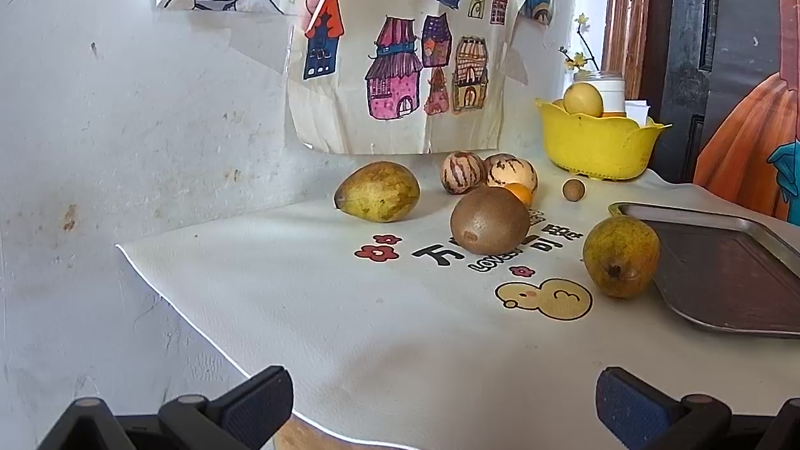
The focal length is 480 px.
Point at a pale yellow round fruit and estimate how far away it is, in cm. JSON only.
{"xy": [584, 99], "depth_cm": 61.0}
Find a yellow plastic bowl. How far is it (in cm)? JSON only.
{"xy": [605, 147], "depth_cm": 63.7}
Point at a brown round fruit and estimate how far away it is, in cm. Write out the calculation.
Pixel: (488, 220)
Endpoints: (450, 220), (529, 220)
Size in the image = 529 - 450 = 79 px
Physical size ≈ 6.1 cm
Distance from the camera = focal length * physical size / size in the image = 480 * 6.1 / 79 = 37.1 cm
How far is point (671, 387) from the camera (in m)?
0.220
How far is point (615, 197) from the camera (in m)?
0.597
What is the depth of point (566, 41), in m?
0.742
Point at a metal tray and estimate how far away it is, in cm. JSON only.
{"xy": [726, 272], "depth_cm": 37.8}
